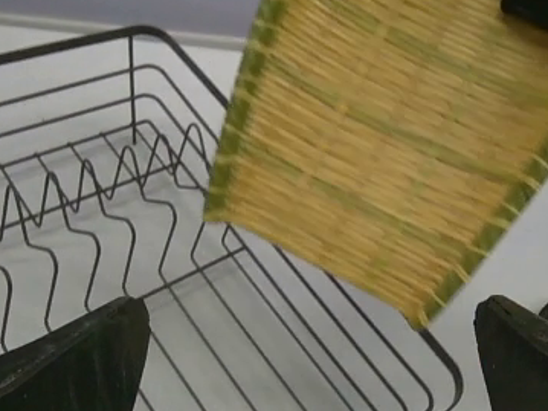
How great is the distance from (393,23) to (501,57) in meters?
0.056

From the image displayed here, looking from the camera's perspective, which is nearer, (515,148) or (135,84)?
(515,148)

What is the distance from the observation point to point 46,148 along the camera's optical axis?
1.868ft

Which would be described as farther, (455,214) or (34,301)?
(34,301)

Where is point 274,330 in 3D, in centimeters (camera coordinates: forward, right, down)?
(48.4, 0.1, 10.2)

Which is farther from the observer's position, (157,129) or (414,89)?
(157,129)

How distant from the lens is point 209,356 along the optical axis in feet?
1.509

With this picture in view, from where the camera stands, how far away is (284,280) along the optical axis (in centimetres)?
51.8

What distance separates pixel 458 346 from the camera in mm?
505

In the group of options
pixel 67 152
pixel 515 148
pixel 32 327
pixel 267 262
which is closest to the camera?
pixel 515 148

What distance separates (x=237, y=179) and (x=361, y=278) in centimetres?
7.9

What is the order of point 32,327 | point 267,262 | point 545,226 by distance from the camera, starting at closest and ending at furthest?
1. point 32,327
2. point 267,262
3. point 545,226

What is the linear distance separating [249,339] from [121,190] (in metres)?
0.183

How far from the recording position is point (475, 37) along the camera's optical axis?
0.288 m

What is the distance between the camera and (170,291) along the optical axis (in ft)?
1.610

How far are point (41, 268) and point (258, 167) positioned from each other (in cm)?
26.6

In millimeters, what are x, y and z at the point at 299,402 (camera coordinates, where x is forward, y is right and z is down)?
(445, 20, 150)

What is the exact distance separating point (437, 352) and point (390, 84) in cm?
18.4

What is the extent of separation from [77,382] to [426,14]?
249 mm

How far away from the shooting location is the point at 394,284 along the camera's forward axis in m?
0.289

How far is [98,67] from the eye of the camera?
0.650 metres

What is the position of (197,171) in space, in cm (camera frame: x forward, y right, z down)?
(58.1, -7.1, -3.1)

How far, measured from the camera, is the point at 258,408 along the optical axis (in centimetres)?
44.0
